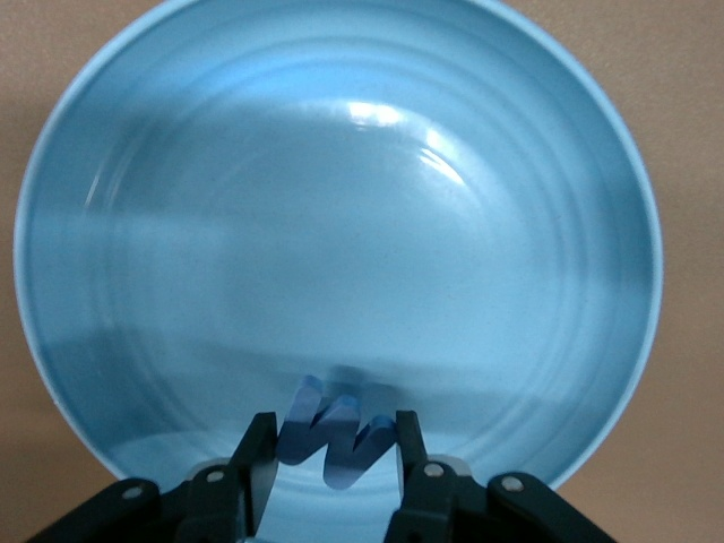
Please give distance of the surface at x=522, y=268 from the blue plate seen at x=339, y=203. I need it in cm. About 6.5 cm
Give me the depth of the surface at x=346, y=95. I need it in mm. About 133 mm
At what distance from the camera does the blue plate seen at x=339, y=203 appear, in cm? About 14.4 cm
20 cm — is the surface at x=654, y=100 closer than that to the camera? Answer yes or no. Yes
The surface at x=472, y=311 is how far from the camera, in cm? About 15.4 cm
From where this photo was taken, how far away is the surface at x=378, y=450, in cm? About 14.4 cm
